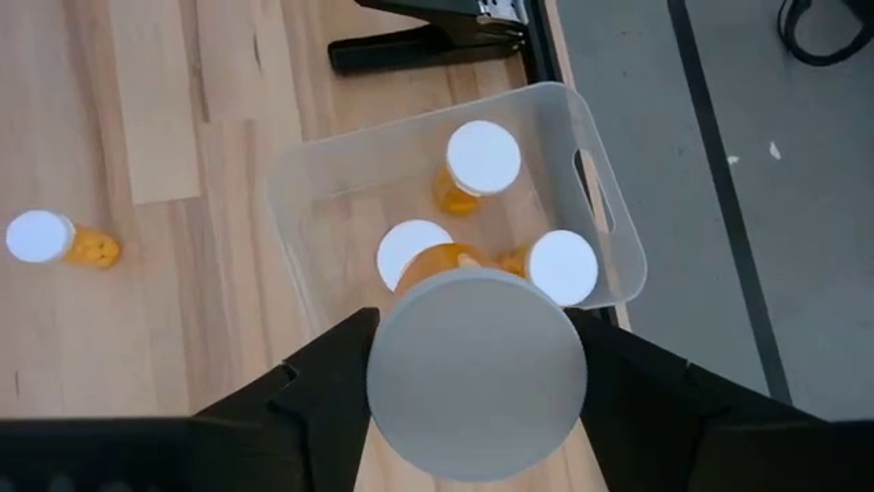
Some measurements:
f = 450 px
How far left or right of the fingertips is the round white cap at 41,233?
20.8 centimeters left

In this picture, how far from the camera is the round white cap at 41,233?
about 21.9 centimeters

